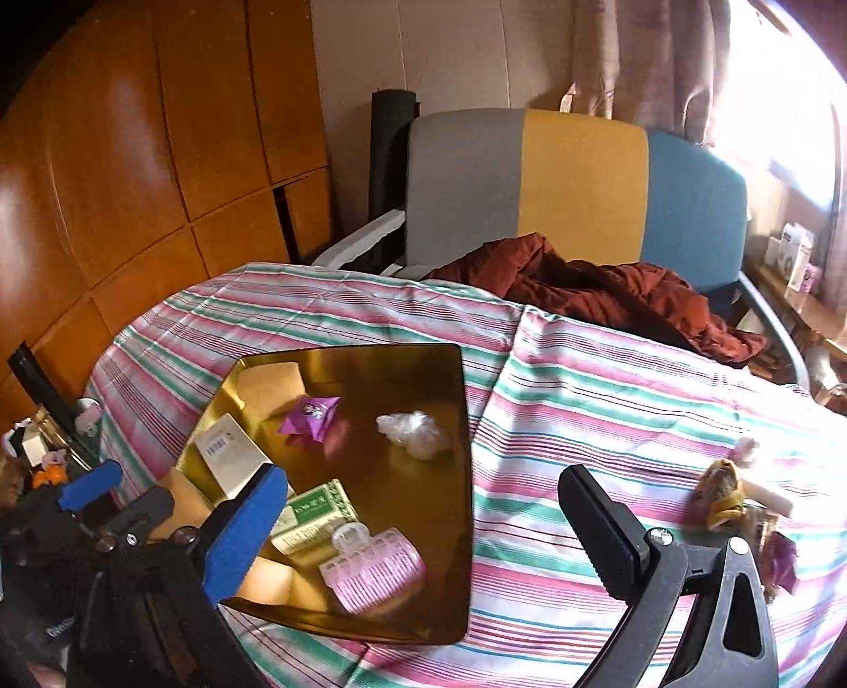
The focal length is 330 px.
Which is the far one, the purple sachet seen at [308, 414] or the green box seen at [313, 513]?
The purple sachet.

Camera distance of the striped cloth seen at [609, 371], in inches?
14.3 inches.

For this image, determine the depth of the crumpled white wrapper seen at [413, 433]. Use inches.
11.1 inches.

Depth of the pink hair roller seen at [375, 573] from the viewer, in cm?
18.3 centimeters.

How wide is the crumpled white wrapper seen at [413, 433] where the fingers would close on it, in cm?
3.7 centimeters.

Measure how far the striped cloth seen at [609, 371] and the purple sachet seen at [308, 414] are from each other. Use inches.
14.0 inches.

